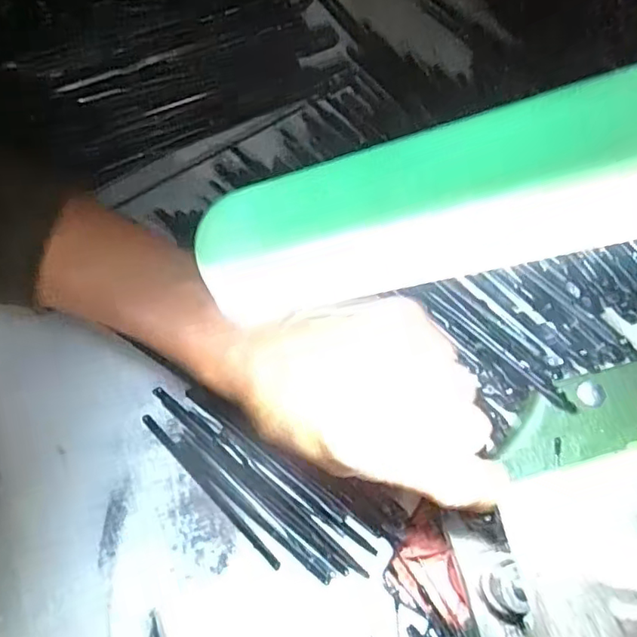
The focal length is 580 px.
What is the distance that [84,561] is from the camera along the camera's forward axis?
0.277m

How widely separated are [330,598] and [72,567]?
0.124 m

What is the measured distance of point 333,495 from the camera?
0.939ft

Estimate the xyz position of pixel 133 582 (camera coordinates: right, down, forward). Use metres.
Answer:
(-0.088, 0.126, 0.276)

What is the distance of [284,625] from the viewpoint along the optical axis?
0.273 metres

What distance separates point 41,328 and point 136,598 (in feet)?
0.464

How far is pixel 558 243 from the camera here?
81mm

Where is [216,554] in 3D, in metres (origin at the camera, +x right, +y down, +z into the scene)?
(-0.050, 0.114, 0.280)

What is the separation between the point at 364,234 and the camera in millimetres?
88

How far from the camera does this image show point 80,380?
0.298 meters

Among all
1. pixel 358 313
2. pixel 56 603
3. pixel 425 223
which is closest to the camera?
pixel 425 223

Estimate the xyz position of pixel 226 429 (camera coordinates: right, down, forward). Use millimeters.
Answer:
(-47, 57, 296)

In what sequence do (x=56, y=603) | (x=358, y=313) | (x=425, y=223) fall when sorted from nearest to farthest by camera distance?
(x=425, y=223)
(x=358, y=313)
(x=56, y=603)

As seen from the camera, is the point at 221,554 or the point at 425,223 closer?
the point at 425,223

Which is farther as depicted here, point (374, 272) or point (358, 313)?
point (358, 313)

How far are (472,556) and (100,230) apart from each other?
213 mm

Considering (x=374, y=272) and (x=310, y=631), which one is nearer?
(x=374, y=272)

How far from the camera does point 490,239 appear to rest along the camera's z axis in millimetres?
83

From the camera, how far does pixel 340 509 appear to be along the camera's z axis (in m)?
0.285

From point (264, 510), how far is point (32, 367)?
138 millimetres

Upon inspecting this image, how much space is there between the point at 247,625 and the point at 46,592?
9.6 centimetres

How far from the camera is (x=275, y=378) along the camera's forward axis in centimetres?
24.0

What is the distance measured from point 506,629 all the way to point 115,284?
0.727 feet
